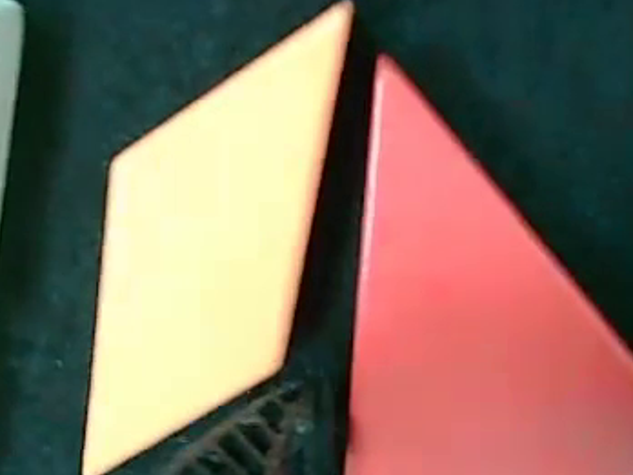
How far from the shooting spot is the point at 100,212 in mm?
116

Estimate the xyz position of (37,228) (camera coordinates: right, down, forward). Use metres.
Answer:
(-0.038, -0.001, 0.118)

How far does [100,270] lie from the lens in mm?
119

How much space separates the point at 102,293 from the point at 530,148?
63 millimetres

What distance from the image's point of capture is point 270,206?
0.112m

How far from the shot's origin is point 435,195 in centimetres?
11.0

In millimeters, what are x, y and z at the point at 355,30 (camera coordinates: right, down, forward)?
(5, -26, 106)

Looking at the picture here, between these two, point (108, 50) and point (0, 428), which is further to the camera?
point (0, 428)

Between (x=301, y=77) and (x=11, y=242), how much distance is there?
0.047 metres

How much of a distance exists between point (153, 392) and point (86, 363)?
11 millimetres

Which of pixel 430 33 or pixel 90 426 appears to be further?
pixel 90 426

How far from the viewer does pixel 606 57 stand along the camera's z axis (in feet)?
0.342

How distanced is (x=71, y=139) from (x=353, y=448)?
58 mm

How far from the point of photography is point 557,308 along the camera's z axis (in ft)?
0.362

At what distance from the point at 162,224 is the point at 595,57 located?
0.061 meters

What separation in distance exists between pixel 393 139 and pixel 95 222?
0.042 m

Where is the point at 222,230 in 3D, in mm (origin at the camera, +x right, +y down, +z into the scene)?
(-13, -1, 114)

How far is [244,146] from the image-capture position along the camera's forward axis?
4.34 inches

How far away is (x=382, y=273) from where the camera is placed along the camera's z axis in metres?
0.113

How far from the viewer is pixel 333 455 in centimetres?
12.0
